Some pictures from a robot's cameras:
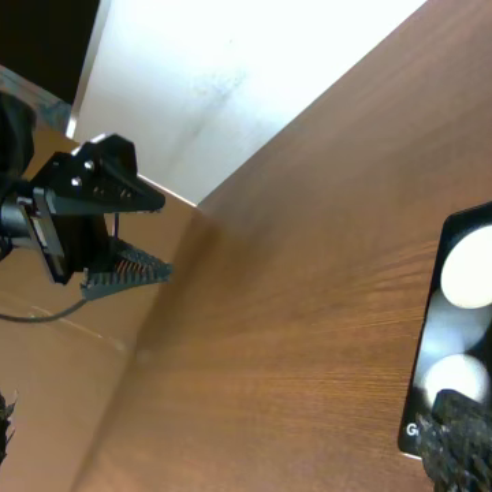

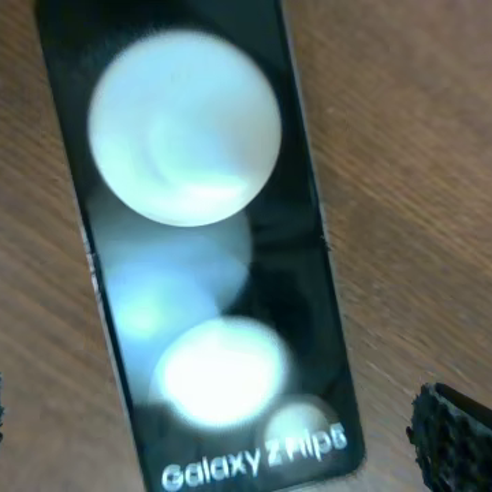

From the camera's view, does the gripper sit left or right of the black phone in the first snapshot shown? left
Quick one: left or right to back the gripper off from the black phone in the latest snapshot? right
